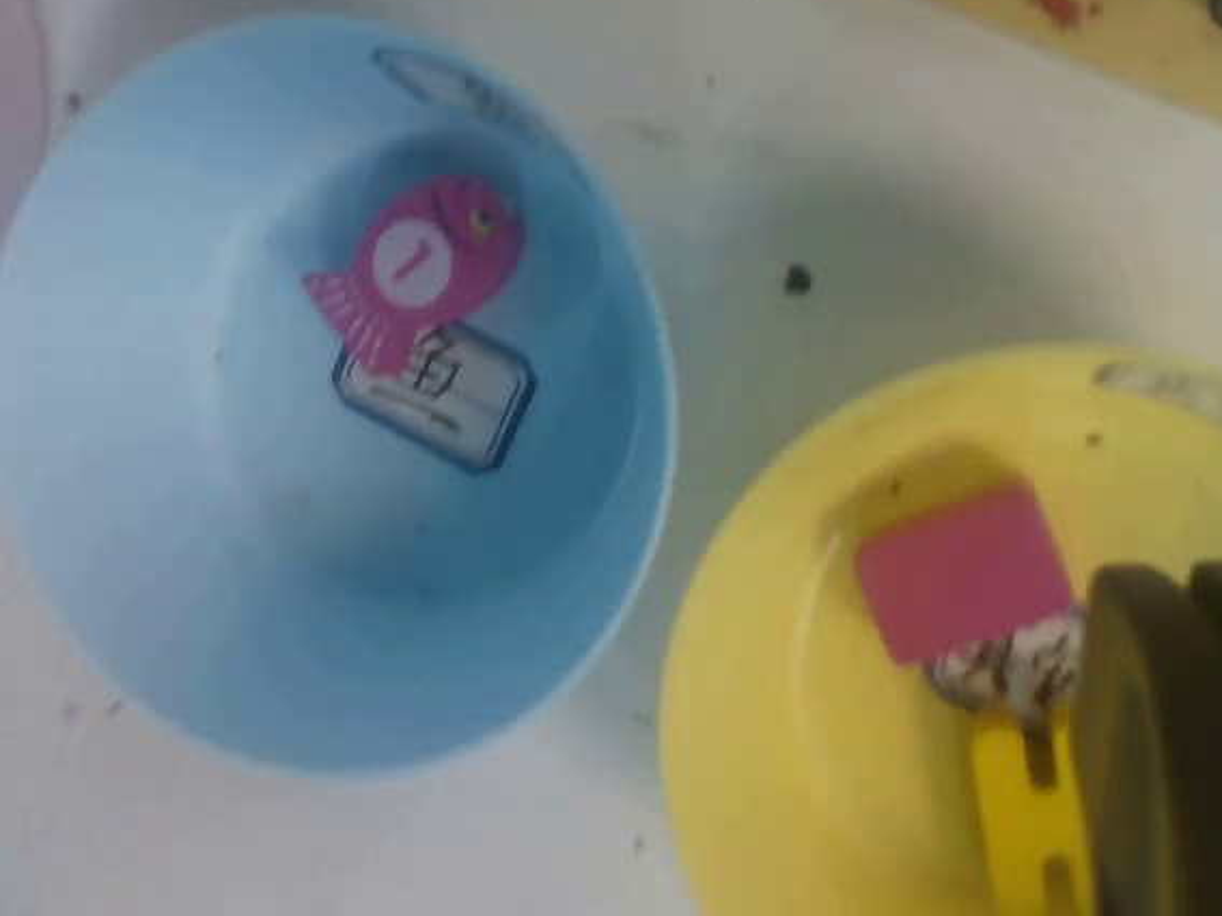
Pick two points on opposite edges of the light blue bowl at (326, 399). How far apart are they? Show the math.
Physical size ≈ 12.3 cm
Opposite edges: (338, 20), (338, 770)
Size in pixels = 770 − 20 = 750 px
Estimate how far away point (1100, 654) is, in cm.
11.2
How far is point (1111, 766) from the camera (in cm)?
10.7
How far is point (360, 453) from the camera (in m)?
0.258
